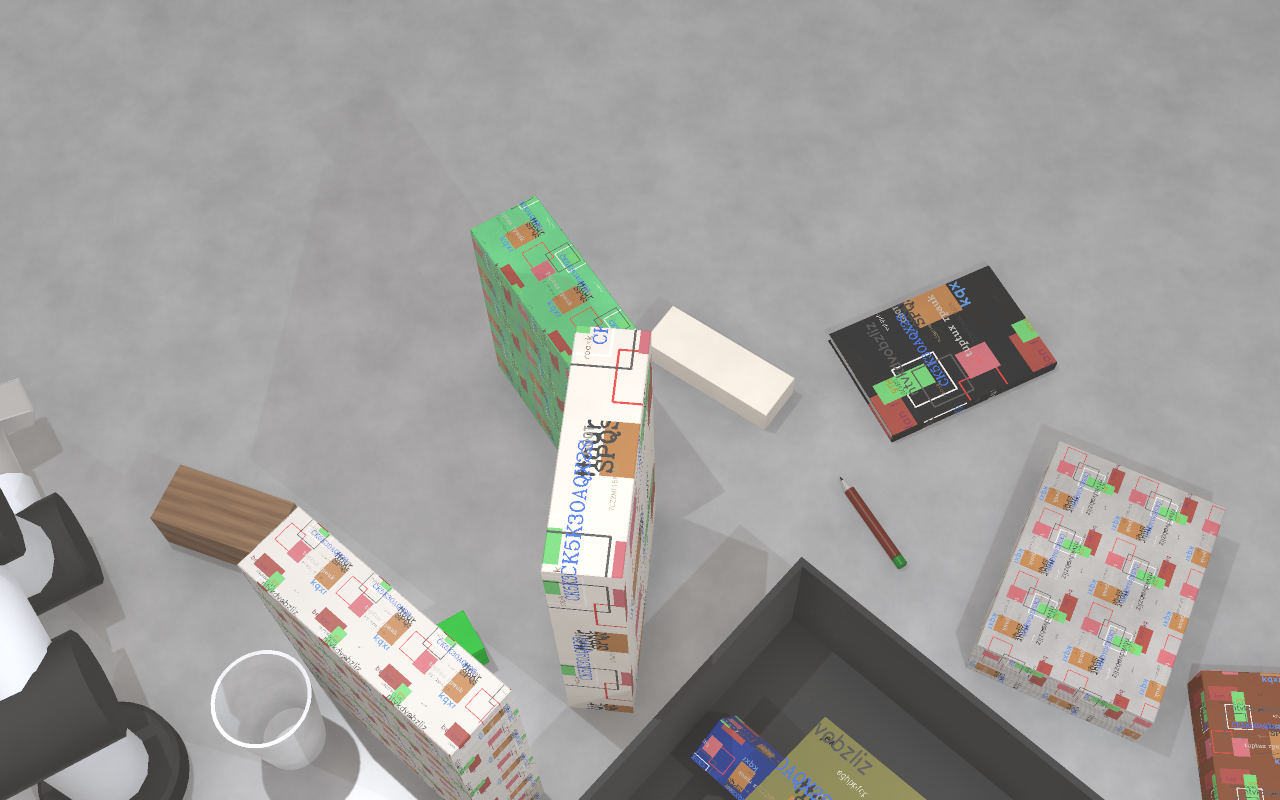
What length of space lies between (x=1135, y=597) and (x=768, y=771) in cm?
33.3

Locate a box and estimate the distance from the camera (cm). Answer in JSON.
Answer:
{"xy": [1098, 591], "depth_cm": 120.9}

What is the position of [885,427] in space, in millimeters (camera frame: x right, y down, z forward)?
(222, 25, 1346)

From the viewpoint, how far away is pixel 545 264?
3.855 ft

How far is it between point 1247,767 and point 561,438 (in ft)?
1.989

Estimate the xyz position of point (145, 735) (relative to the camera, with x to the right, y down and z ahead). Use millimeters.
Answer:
(-396, 269, 1192)

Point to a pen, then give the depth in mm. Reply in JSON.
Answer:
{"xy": [874, 525], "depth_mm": 1293}

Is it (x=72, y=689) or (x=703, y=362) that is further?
(x=703, y=362)

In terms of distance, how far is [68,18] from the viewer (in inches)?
63.05

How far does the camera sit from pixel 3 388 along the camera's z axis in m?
1.299

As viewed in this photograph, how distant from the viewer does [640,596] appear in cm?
118.7

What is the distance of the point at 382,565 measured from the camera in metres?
1.295

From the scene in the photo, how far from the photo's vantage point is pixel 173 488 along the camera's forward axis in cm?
127.7

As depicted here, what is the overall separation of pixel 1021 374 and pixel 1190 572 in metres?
0.240

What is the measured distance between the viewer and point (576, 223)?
1462mm

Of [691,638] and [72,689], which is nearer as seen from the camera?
[72,689]

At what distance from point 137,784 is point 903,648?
60.5cm

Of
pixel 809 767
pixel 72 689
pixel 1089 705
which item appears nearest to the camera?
pixel 72 689

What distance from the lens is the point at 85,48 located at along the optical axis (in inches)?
62.24
